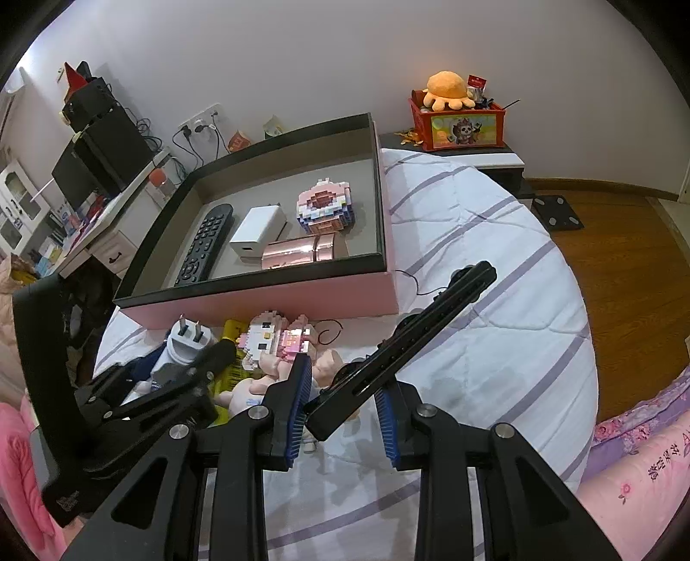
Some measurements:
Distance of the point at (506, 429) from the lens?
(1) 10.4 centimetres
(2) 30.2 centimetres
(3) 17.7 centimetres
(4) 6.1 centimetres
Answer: 4
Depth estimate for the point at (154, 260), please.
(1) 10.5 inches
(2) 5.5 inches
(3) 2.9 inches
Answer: 1
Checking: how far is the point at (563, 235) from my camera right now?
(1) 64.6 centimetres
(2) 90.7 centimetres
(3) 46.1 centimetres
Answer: 2
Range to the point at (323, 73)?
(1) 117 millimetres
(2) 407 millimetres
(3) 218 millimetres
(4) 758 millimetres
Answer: 4
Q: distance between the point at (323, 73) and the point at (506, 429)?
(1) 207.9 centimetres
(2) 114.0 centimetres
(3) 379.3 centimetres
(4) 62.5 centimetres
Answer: 2
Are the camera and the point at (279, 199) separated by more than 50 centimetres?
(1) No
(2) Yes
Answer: 1
